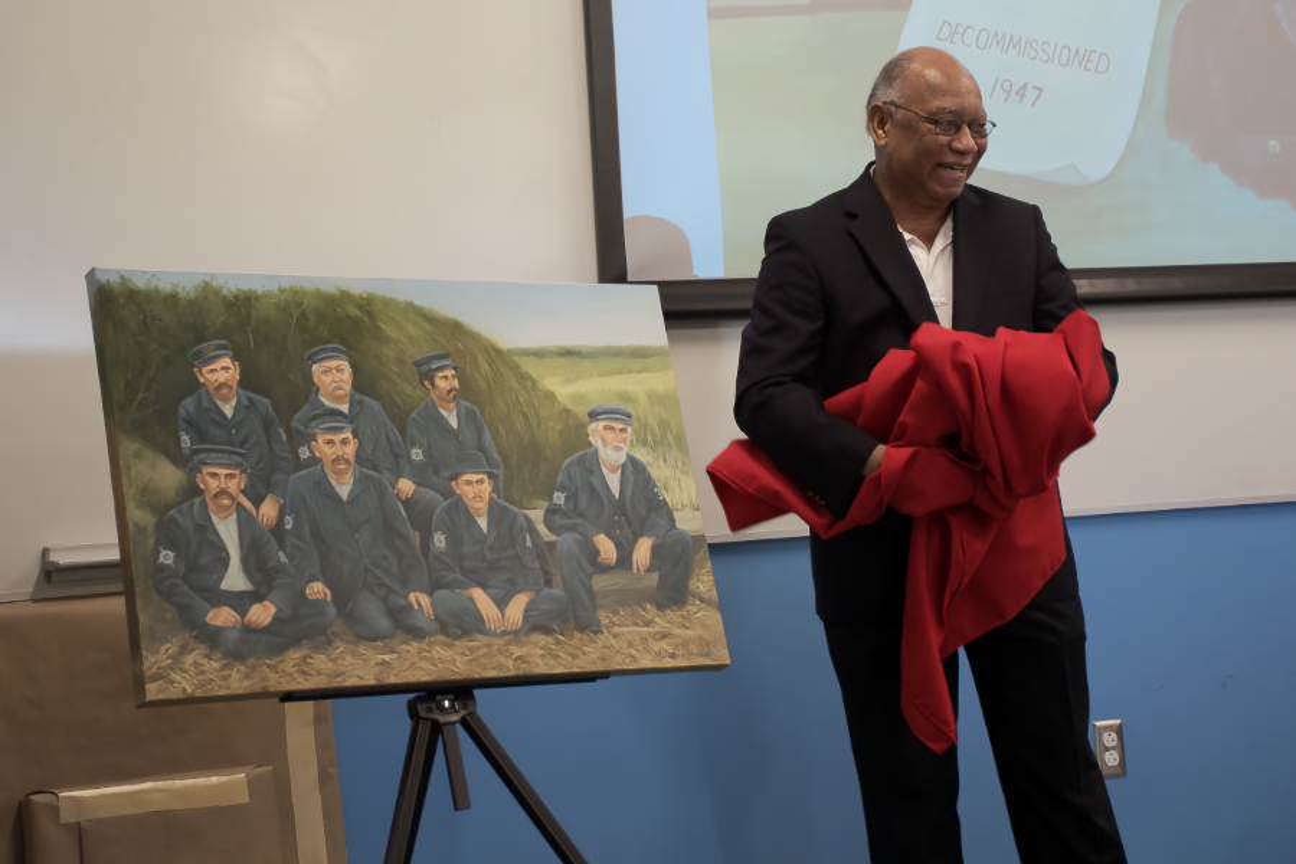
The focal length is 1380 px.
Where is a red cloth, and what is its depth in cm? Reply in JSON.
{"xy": [954, 483], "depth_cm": 211.4}
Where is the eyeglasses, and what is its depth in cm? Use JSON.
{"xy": [951, 124], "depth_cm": 225.7}
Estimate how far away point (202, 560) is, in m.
2.068
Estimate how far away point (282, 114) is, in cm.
284.8
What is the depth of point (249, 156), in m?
2.827
